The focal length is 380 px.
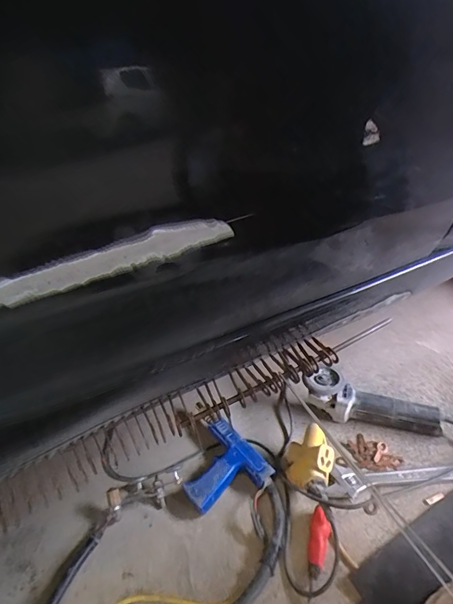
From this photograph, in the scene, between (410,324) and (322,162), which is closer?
(322,162)

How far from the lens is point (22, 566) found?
62.9cm

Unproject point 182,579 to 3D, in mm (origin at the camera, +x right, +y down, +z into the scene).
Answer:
(-69, 438, 598)

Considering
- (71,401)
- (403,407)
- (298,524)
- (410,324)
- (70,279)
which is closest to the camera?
(70,279)

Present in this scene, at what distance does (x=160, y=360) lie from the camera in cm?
41.0

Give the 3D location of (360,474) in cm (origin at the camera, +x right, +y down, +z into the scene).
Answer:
(25.1, 32.2, 70.8)

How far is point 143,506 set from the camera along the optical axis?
0.70 m

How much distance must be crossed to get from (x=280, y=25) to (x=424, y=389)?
32.87 inches

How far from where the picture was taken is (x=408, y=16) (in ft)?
1.25

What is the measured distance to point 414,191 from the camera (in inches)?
18.52

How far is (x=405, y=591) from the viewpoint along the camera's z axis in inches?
21.61

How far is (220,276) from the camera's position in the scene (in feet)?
1.23

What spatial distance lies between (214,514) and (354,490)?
25.4 cm

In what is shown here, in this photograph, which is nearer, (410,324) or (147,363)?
(147,363)

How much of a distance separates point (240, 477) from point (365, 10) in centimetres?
73.1

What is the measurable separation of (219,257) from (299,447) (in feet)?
1.62

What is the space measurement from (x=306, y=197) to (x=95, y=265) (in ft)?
0.74

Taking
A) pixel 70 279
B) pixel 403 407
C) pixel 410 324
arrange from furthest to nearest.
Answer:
pixel 410 324 > pixel 403 407 > pixel 70 279

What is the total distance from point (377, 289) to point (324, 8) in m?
0.35

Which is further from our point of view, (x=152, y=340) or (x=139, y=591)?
(x=139, y=591)

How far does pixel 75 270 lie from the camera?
0.31m

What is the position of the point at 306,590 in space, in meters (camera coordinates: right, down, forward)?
(0.119, 0.429, 0.564)

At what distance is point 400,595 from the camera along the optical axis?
0.55 meters
